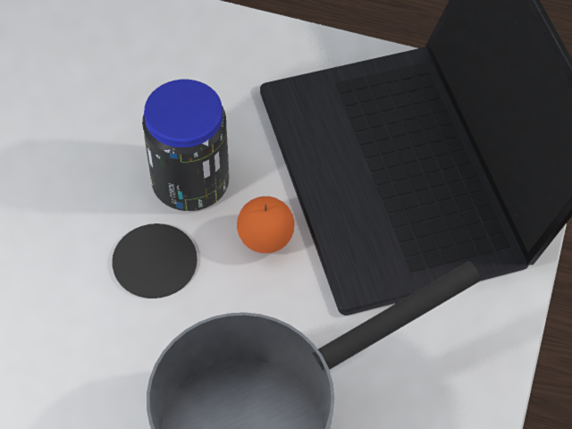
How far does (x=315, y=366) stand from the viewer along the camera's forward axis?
1.092 m

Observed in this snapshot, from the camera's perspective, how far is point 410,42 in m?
2.396

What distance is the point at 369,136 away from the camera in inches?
51.47

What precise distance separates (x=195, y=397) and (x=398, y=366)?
0.206 metres

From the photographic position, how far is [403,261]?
1.221 metres

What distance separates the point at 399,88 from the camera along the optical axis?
4.413ft

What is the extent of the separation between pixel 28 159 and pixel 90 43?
0.180 metres

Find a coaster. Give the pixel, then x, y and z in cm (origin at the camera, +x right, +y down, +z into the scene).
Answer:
(155,261), at (-13.9, 5.0, 122.7)

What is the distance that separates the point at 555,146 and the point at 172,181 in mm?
393

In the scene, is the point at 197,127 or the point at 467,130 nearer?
the point at 197,127

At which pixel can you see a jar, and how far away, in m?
[186,144], 1.161 m

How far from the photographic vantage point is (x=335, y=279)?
1.208 meters

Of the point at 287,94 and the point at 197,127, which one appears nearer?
the point at 197,127

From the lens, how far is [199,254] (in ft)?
4.057

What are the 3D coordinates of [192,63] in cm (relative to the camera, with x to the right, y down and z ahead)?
(-11.1, -18.0, 137.9)

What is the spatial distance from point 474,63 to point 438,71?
0.260 ft

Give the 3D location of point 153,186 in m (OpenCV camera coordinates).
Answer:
(-0.144, -0.031, 1.261)

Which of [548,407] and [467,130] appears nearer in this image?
[467,130]

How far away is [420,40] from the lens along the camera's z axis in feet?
7.869
